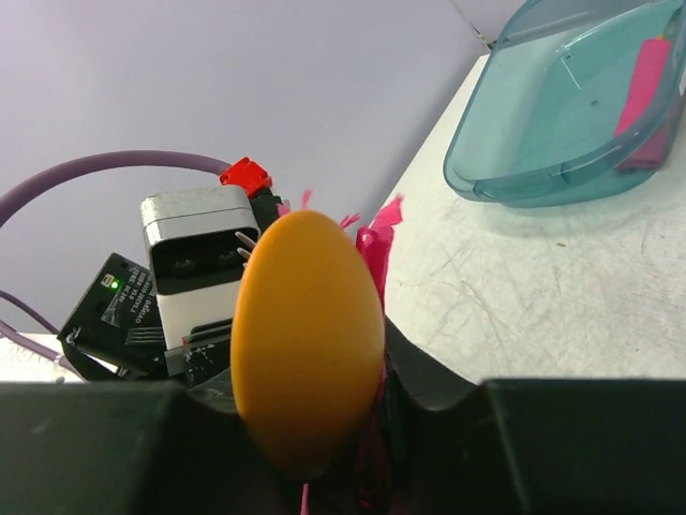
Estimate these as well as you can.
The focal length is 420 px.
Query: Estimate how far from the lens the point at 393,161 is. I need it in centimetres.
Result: 82.3
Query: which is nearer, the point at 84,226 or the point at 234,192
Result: point at 234,192
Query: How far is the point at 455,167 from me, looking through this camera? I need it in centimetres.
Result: 52.4
